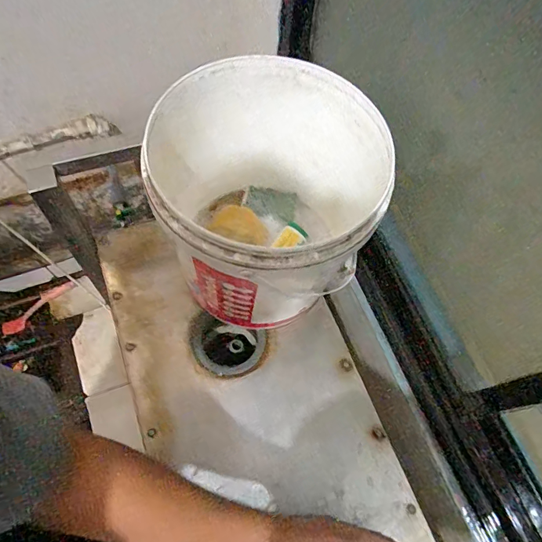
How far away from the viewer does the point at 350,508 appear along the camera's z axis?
61.1 cm

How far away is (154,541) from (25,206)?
966 mm

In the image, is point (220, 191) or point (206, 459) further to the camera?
point (220, 191)

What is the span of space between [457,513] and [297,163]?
2.047 ft

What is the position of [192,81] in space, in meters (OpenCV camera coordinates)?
(-0.107, -0.257, 0.568)

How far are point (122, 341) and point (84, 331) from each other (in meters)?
0.769

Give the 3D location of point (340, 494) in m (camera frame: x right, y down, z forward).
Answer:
(0.106, 0.340, 0.619)

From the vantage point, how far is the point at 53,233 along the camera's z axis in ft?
4.039

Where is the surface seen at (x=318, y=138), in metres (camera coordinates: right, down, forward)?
(0.075, -0.210, 0.667)

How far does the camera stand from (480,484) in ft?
2.072

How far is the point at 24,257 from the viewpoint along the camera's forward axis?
4.093 ft

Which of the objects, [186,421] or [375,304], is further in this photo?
[375,304]

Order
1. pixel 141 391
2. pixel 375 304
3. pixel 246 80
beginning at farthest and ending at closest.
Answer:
1. pixel 375 304
2. pixel 141 391
3. pixel 246 80

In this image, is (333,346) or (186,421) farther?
(333,346)

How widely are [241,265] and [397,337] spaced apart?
394mm

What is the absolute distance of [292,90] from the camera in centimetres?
61.0

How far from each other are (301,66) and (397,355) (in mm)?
488

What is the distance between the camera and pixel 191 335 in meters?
0.710

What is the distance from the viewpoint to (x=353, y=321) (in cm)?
82.3

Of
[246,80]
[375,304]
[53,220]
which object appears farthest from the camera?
[53,220]

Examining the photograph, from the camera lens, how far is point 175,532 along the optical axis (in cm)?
43.9

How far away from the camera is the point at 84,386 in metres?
1.298

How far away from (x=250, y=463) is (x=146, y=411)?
0.183m
